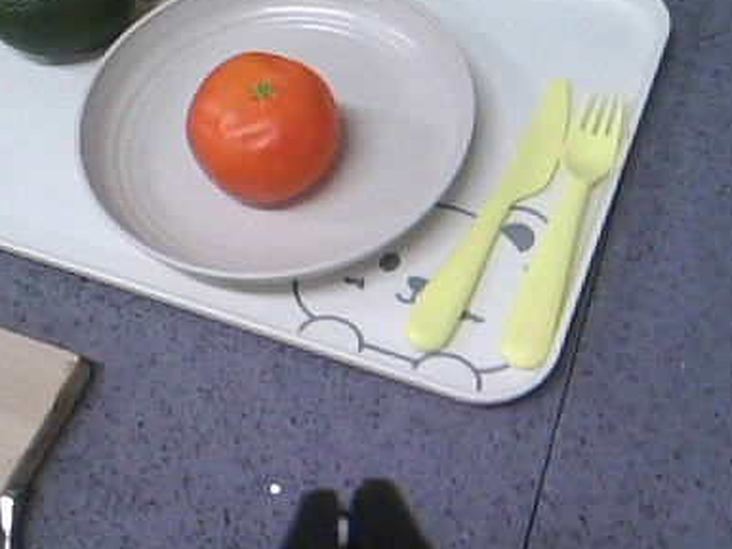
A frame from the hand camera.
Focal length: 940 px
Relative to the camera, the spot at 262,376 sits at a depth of 41.8 centimeters.
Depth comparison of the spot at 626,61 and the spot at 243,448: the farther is the spot at 626,61.
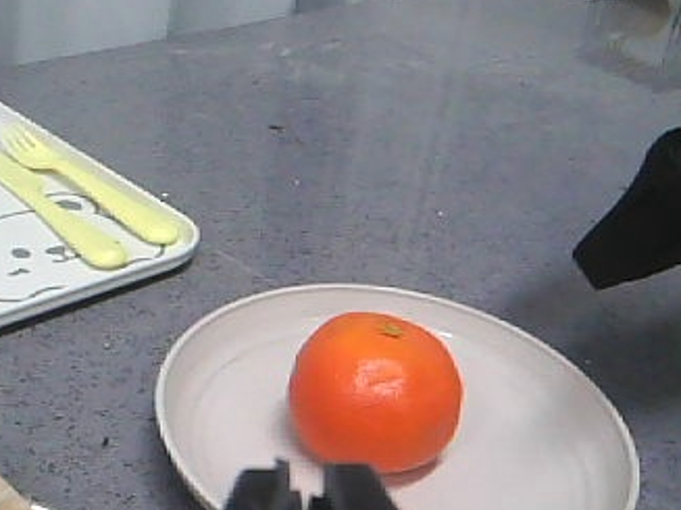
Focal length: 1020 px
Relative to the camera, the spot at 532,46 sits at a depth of 104.2 centimeters.
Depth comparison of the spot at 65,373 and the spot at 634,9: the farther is the spot at 634,9.
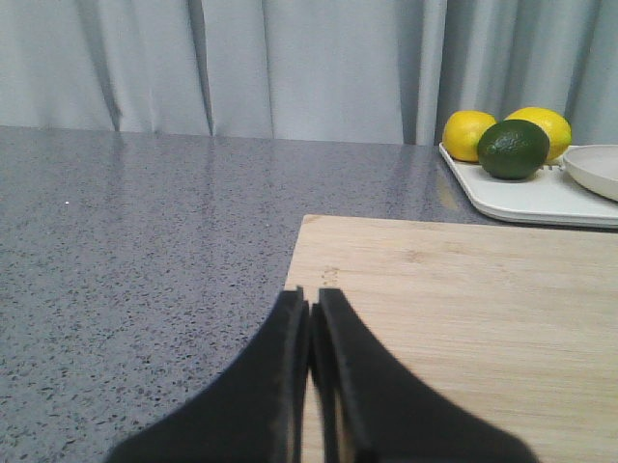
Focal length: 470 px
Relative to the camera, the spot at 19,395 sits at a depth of 21.4 centimeters.
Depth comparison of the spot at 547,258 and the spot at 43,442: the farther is the spot at 547,258.
